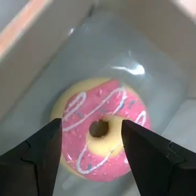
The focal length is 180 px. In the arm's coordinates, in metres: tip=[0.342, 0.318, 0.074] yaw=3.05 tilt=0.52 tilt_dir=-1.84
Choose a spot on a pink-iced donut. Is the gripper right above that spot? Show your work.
Pink-iced donut: pixel (98, 129)
Where the gripper would land: (88, 130)
Gap right in the image ≈ 0.010 m
Gap up in the image ≈ 0.001 m
Image right, in the arm's axes = (cos(yaw), sin(yaw)) = (cos(3.05), sin(3.05)) = (-0.996, 0.091)
Image up, in the arm's axes = (-sin(yaw), cos(yaw)) = (-0.091, -0.996)
Move = gap right * image right + gap up * image up = 0.010 * (-0.996, 0.091) + 0.001 * (-0.091, -0.996) = (-0.010, 0.000) m
Goal = tip + move = (0.342, 0.318) + (-0.010, 0.000) = (0.332, 0.318) m
Distance to move = sqrt((-0.010)^2 + 0.000^2) = 0.010 m
Lined up (within 0.02 m)? 0.010 < 0.02, so yes
